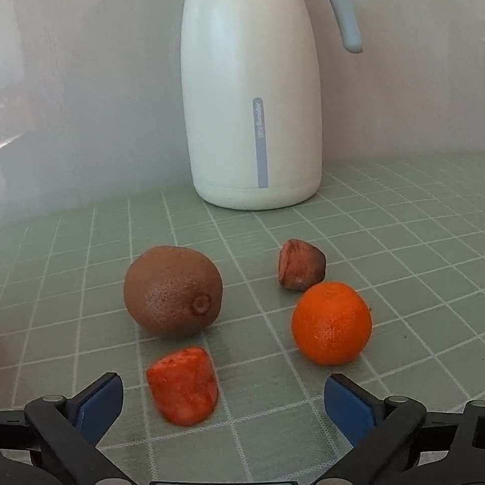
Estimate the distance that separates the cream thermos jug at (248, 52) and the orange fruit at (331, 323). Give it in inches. 8.7 in
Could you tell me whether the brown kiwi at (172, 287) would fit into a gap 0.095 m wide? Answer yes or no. yes
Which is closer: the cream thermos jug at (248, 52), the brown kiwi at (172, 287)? the brown kiwi
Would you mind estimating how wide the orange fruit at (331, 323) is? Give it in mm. 38 mm
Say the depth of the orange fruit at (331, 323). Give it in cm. 16.0 cm
